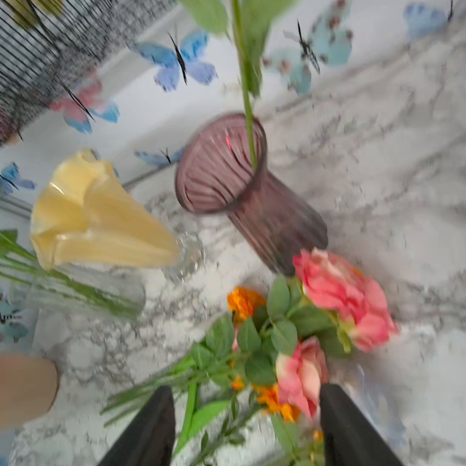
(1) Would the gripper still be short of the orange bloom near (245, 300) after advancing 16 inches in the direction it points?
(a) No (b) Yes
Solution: (a) No
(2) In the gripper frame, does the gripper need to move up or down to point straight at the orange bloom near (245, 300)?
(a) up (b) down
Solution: (b) down
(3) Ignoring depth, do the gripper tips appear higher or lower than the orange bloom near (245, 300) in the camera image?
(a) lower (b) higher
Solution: (a) lower
